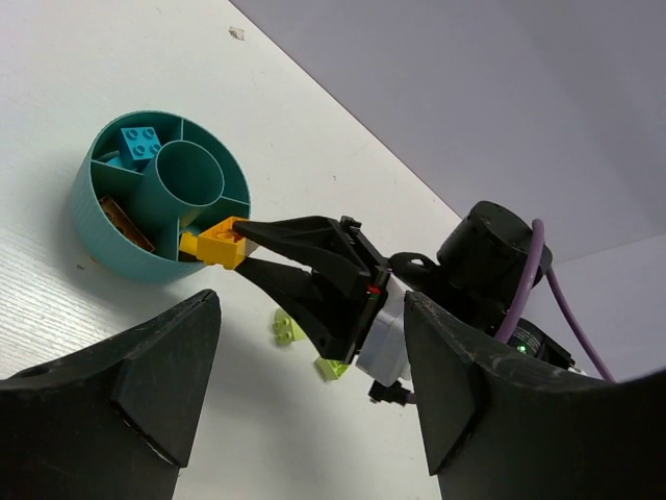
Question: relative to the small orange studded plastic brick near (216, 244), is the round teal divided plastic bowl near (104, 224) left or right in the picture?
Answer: left

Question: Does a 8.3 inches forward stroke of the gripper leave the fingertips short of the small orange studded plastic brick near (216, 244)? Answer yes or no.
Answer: No.

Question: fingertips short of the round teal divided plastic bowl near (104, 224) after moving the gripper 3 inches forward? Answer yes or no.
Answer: Yes.

